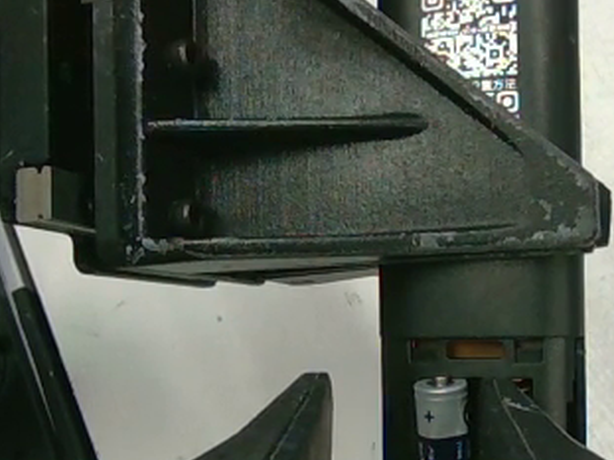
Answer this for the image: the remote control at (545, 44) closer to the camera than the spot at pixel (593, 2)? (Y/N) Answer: Y.
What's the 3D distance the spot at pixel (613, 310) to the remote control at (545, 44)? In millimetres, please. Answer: approx 223 millimetres
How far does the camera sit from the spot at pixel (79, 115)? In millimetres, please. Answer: It's 152 millimetres away.
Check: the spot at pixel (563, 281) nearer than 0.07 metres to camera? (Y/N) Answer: N.
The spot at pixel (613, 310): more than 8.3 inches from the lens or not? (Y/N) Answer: Y.
